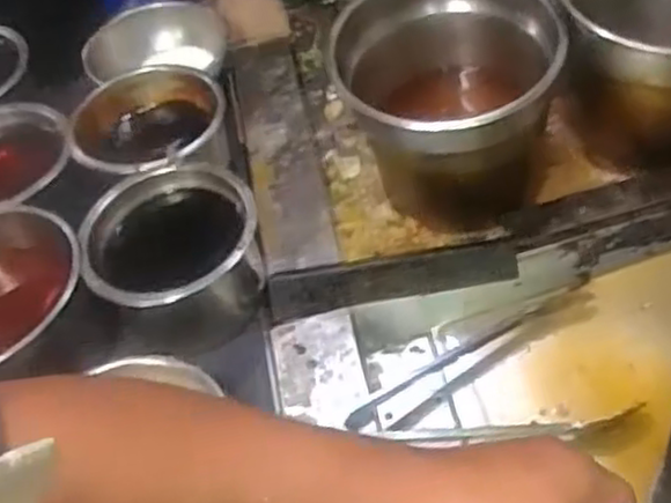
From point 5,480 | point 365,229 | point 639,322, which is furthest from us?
point 365,229

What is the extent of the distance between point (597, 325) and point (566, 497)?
40.9 cm

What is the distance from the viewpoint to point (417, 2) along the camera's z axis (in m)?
0.834

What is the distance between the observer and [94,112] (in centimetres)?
95.7

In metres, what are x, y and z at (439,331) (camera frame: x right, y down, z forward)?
(0.108, 0.078, 0.811)

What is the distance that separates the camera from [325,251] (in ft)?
2.778

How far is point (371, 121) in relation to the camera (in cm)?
72.9

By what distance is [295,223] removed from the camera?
34.96 inches

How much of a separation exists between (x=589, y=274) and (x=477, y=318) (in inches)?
4.93

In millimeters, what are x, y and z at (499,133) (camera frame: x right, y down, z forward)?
(150, -107, 699)

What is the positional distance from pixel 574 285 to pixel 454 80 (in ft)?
0.944

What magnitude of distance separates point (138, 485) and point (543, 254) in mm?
532

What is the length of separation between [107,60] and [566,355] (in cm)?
71.3

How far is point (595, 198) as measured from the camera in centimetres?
82.7

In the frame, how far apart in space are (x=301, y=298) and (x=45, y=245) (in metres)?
0.268

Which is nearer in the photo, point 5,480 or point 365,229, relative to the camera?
point 5,480

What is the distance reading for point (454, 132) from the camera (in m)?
0.692

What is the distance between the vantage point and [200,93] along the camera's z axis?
94.2 centimetres

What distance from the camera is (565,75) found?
75.3 centimetres

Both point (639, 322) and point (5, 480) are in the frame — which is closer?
point (5, 480)

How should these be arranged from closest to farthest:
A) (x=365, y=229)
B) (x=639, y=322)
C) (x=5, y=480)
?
(x=5, y=480) < (x=639, y=322) < (x=365, y=229)

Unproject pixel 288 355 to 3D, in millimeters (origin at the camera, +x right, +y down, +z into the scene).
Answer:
(-39, 96, 803)
